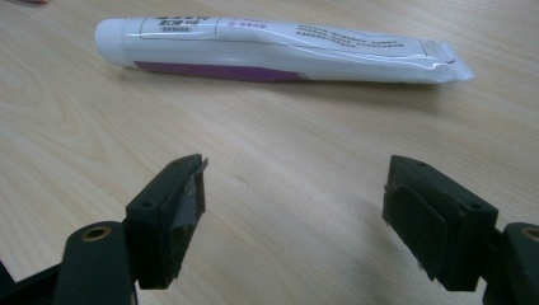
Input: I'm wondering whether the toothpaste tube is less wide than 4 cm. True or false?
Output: true
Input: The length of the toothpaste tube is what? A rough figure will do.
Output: 20 cm
